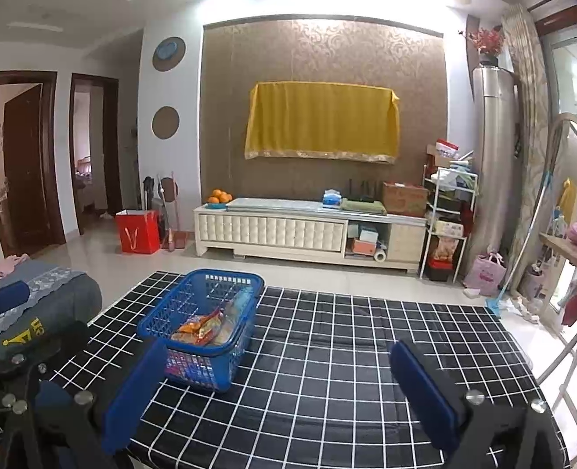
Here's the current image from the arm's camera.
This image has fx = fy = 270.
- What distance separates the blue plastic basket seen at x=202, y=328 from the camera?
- 0.54 m
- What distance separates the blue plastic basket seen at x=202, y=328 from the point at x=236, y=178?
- 1.88 m
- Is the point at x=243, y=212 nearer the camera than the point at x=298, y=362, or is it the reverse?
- the point at x=298, y=362
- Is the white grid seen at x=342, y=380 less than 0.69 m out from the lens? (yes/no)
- yes
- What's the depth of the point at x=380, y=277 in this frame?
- 1.84 m
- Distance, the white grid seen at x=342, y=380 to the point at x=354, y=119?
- 1.89 m
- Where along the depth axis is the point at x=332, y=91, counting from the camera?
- 1.85 m
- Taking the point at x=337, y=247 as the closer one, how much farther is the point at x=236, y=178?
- 0.32 m
